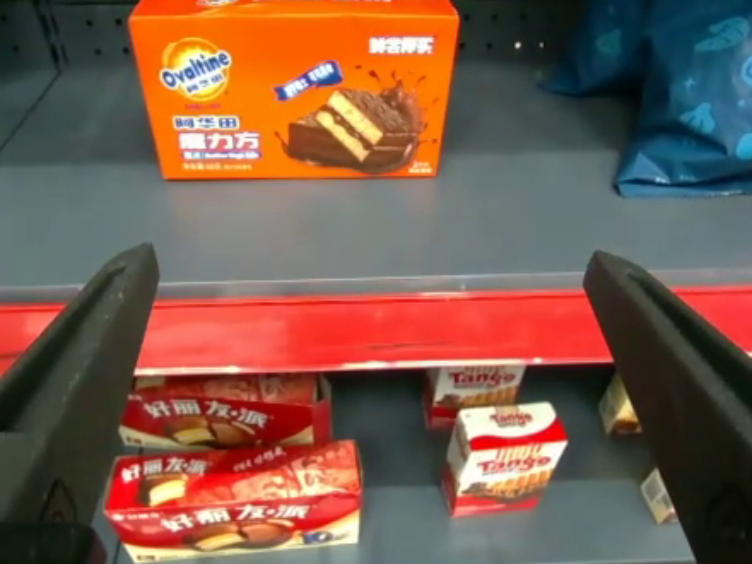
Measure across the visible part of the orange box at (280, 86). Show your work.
True size: about 18.8 cm
Opposite edges: (142, 86), (448, 86)
Apparent size = 448 - 142 = 306 px
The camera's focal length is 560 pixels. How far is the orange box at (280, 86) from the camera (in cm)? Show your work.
Depth = focal length * true size / apparent size = 560 * 18.8 / 306 = 34.4 cm
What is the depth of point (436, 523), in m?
0.639
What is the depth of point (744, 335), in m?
0.315
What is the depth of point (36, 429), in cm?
7.6
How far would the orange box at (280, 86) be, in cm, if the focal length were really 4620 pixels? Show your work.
Depth = focal length * true size / apparent size = 4620 * 18.8 / 306 = 283.8 cm
